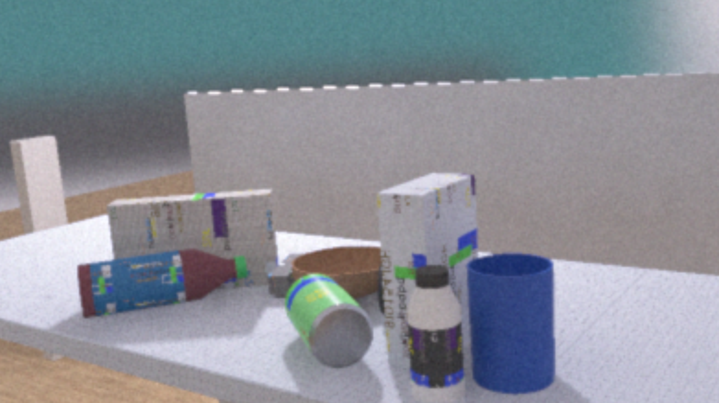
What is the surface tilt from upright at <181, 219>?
0 degrees

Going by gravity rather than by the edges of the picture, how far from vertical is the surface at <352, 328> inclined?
0 degrees

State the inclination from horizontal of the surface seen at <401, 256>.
90 degrees

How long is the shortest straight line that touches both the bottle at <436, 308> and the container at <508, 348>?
1.4 cm

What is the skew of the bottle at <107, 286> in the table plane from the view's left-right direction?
19 degrees

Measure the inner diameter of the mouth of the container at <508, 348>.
7.3 cm

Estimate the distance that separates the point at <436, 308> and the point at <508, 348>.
7.5 cm

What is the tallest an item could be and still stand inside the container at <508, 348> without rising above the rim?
10.4 cm

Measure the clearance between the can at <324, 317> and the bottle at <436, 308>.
7.0 cm

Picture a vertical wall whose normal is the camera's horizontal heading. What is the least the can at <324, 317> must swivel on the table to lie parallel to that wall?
73 degrees

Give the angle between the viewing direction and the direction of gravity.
79 degrees

